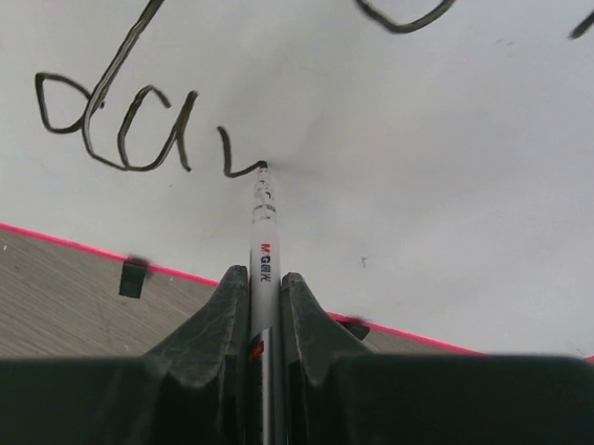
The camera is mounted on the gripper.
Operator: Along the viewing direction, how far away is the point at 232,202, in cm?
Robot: 20.7 cm
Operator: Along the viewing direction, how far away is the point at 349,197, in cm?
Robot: 19.3 cm
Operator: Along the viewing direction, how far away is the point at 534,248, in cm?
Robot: 20.9 cm
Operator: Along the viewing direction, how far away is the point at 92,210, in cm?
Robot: 22.4 cm
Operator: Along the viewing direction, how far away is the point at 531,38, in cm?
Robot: 12.9 cm
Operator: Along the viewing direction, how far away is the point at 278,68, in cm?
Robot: 14.5 cm
